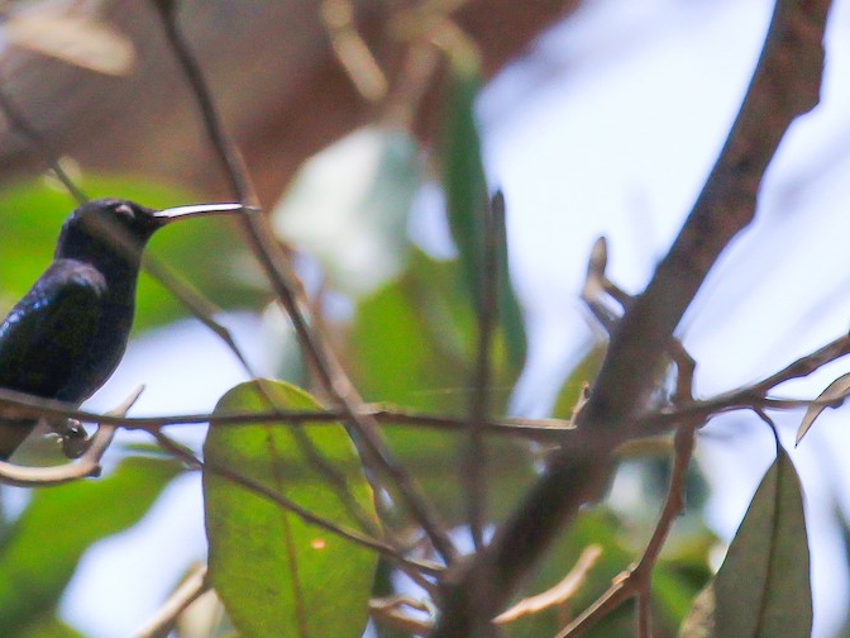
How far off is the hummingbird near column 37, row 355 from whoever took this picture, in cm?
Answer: 47.1 cm, roughly.
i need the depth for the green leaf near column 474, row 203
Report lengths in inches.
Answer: Approximately 20.5 in.
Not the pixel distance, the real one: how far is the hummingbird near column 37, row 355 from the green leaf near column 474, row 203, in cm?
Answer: Estimated: 12.2 cm.
